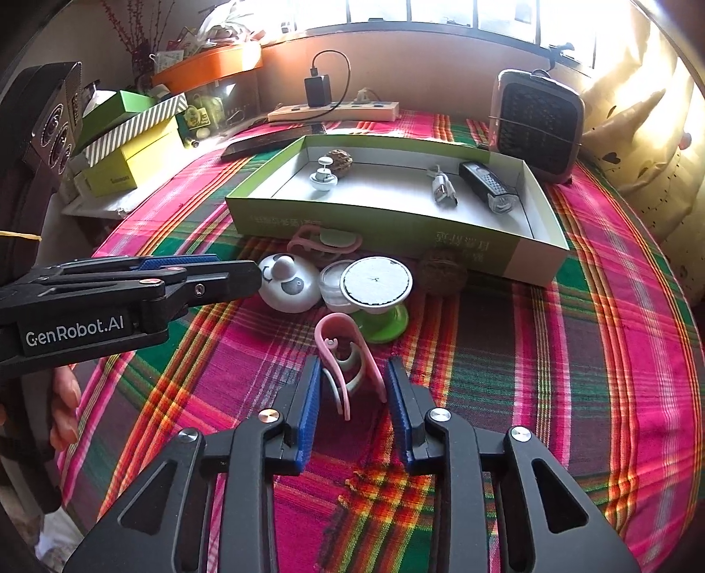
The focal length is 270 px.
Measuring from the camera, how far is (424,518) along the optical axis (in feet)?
0.269

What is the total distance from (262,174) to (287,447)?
21.8 cm

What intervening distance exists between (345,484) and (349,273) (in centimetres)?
9.7

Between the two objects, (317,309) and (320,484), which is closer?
(320,484)

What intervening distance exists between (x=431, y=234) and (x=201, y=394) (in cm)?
15.8

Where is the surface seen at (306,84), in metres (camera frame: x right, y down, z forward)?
(-0.083, -0.397, 0.393)

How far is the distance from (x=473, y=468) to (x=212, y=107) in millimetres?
697

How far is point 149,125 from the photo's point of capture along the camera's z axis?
304 mm

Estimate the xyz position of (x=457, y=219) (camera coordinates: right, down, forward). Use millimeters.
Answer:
(86, -61, 200)

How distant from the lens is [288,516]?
0.086m

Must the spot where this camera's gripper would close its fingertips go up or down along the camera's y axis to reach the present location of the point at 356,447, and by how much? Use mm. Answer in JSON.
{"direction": "down", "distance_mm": 30}

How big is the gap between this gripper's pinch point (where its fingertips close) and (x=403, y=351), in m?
0.028

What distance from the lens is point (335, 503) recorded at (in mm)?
90

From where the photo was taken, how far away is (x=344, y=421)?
114 mm

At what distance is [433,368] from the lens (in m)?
0.127

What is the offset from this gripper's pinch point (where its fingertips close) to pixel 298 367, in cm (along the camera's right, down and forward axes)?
(-2.8, 0.0, 0.4)

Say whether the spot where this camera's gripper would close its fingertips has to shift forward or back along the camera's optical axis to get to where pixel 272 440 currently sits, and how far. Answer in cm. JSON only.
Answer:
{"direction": "back", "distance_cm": 5.9}

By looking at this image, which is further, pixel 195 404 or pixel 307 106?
pixel 307 106

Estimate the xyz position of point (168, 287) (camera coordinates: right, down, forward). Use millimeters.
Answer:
(-64, -3, 80)

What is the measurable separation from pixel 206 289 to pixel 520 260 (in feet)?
0.556

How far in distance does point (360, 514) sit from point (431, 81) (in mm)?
662

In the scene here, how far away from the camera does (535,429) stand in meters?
0.099

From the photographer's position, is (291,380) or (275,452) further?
(291,380)

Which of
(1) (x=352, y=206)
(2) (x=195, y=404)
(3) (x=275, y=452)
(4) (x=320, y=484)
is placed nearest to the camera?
(3) (x=275, y=452)

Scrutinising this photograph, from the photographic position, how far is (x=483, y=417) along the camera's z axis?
0.354ft

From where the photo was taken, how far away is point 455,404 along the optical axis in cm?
11.4

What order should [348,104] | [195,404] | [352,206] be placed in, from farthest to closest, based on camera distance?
1. [348,104]
2. [352,206]
3. [195,404]
